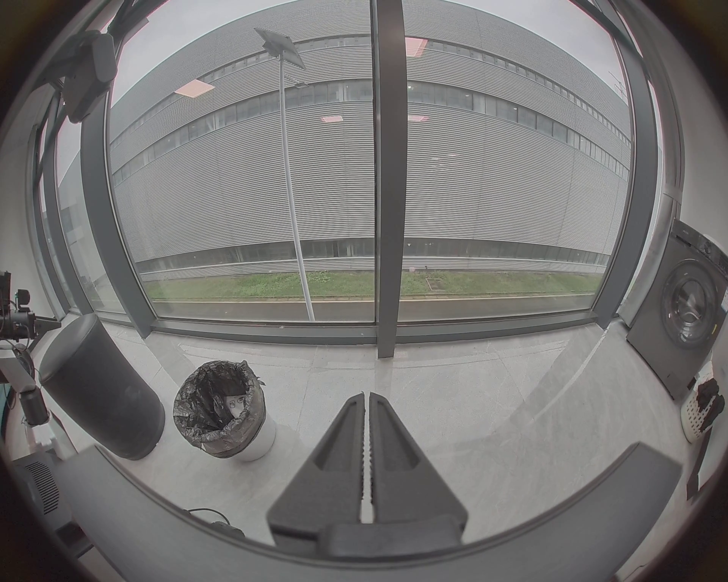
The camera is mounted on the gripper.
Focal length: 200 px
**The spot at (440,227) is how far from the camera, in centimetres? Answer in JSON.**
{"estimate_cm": 66.3}

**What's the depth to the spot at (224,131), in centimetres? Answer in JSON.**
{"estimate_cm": 47.8}

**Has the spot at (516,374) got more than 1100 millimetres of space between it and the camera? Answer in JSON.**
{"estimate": false}

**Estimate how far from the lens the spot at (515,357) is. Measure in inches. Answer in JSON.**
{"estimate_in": 28.0}

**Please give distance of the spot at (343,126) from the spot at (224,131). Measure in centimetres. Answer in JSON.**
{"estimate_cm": 43.2}

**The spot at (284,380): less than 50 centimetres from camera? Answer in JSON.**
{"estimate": false}

